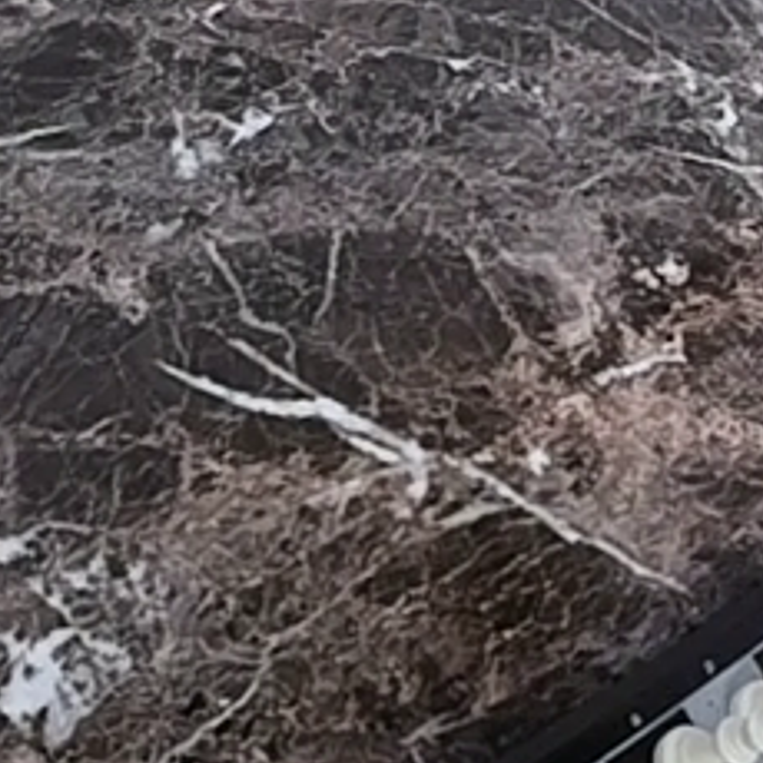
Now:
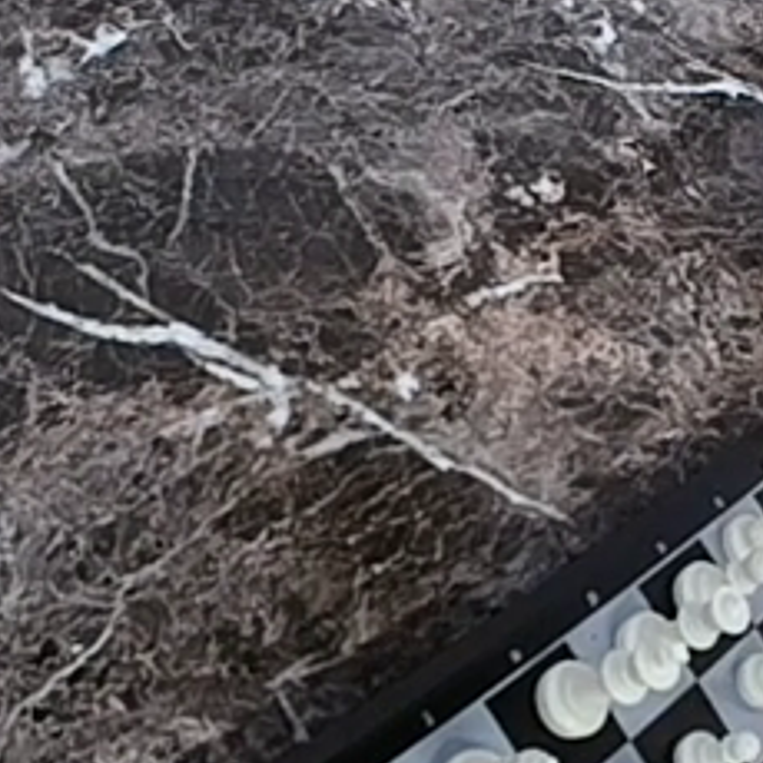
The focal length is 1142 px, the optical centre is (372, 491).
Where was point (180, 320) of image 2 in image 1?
[326, 395]
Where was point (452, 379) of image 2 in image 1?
[581, 455]
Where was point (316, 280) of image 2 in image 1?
[454, 358]
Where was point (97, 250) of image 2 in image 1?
[248, 326]
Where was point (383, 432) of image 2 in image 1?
[515, 505]
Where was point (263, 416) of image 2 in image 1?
[403, 488]
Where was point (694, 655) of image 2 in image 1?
out of view
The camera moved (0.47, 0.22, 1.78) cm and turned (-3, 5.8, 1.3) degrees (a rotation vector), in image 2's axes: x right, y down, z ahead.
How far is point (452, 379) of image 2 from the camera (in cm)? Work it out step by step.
Match in image 1: (581, 455)
Lens distortion: small
With the camera's turn undone = (581, 455) rotated by (3, -5.8, -1.3) degrees = (462, 392)
Shift in y = 392 − 379 = 13 px
Pixels from centre = 392 − 491 = -99 px
Depth = (focal length × move down − pixels from centre × move ahead) / shift = (1142 × 0.22 − (-99) × 1.78) / 13 = (251.24 − (-176.22)) / 13 = 427.46 / 13 = 32.9 cm
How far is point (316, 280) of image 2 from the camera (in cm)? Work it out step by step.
Match in image 1: (454, 358)
Lens distortion: small
With the camera's turn undone = (454, 358) rotated by (3, -5.8, -1.3) degrees = (335, 297)
Shift in x = 335 − 316 = 19 px
Pixels from centre = 335 − 372 = -37 px
Depth = (focal length × move right − pixels from centre × move ahead) / shift = (1142 × 0.47 − (-37) × 1.78) / 19 = (536.74 − (-65.86)) / 19 = 602.6 / 19 = 31.7 cm
